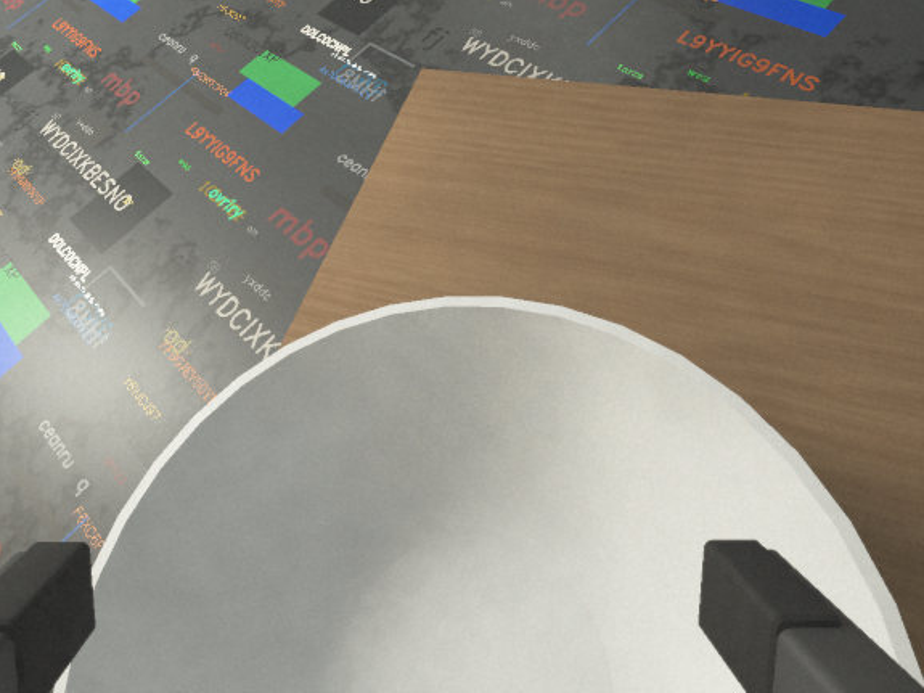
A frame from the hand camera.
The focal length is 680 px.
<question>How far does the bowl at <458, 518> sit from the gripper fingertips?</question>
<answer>9 cm</answer>
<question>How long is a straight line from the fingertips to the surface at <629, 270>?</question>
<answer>15 cm</answer>
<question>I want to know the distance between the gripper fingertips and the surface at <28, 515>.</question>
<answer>19 cm</answer>
